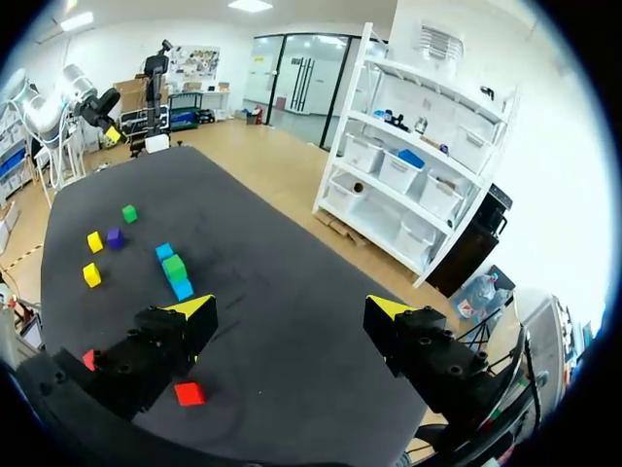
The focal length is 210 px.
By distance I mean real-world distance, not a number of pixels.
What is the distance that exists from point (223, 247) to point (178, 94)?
12.928 ft

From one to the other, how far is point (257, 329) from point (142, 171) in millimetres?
675

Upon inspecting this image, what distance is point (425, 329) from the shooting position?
0.063 m

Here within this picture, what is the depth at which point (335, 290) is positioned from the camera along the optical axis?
392 mm

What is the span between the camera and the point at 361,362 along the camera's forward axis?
0.278 meters

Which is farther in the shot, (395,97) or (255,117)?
(255,117)

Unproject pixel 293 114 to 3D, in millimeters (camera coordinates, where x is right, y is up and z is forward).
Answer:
(-103, 2133, 3482)

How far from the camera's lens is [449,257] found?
123.8 centimetres

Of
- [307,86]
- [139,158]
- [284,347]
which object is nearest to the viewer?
[284,347]

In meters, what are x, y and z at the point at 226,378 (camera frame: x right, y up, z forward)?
(-0.101, -0.214, 0.219)

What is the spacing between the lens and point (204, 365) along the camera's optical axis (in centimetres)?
22.5

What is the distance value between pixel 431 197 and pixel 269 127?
3638 mm

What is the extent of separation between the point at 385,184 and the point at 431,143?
452 mm

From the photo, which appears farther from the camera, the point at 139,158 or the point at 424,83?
the point at 424,83

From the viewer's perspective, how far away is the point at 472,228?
41.15 inches

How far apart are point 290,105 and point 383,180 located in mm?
2982

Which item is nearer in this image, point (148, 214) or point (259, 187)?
point (148, 214)

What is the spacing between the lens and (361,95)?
6.640ft

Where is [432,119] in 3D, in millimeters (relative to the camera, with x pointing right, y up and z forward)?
(1097, 881, 1241)

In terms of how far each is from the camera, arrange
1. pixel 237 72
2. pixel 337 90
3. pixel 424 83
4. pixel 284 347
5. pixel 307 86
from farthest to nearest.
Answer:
pixel 237 72 → pixel 307 86 → pixel 337 90 → pixel 424 83 → pixel 284 347

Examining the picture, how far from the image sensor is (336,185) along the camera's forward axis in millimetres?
1577

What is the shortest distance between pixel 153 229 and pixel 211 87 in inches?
170.44

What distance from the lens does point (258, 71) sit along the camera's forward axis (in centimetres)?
350.1
